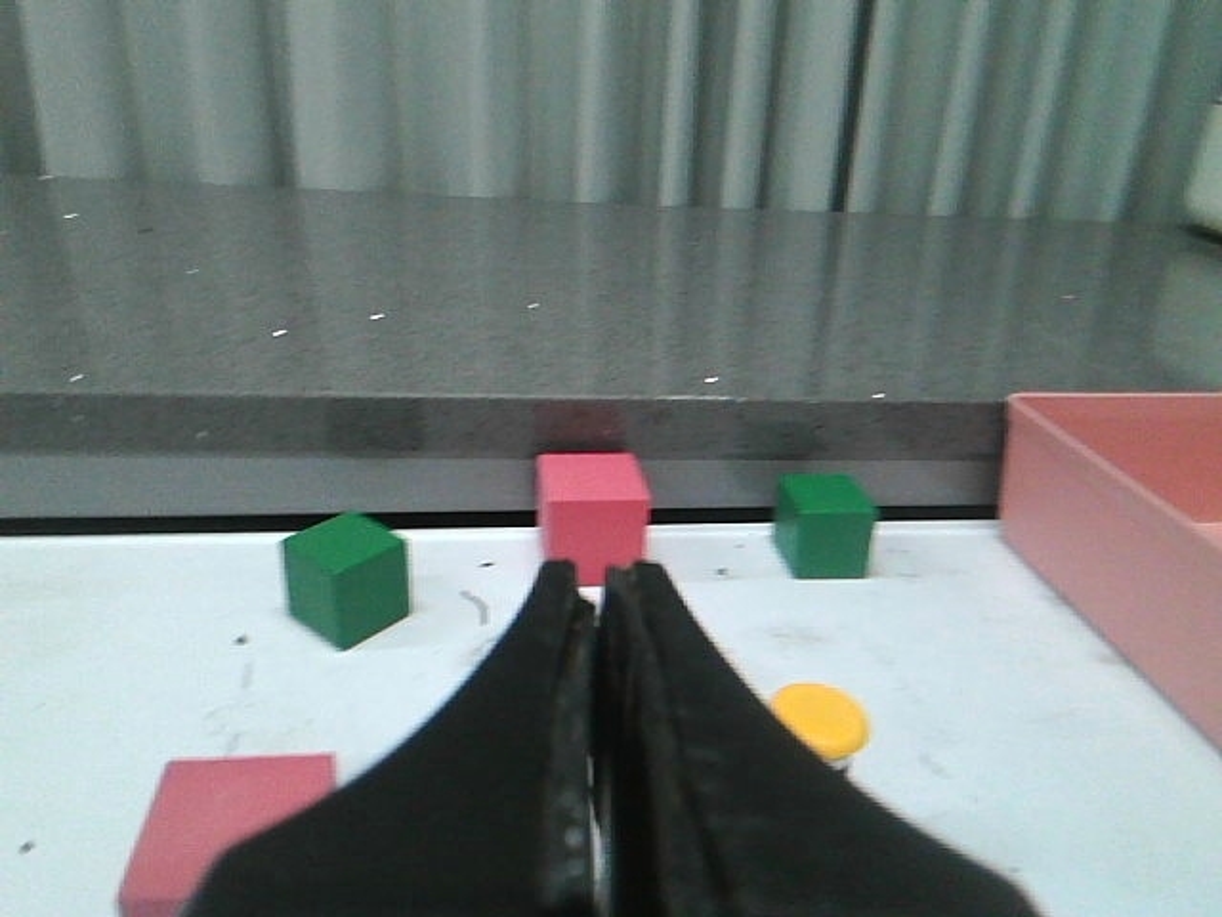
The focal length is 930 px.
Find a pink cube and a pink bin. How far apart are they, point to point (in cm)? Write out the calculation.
Pink cube: pixel (592, 491), depth ≈ 54.5 cm
Pink bin: pixel (1114, 476), depth ≈ 51.6 cm
Gap in the image plane ≈ 28.6 cm
Depth gap = 54.5 − 51.6 = 2.9 cm
Straight-line distance = √(gap in the image plane² + depth gap²) = √(28.6² + 2.9²) = 28.7 cm
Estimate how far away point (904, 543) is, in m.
0.627
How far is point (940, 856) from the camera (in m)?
0.063
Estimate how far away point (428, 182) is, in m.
1.164
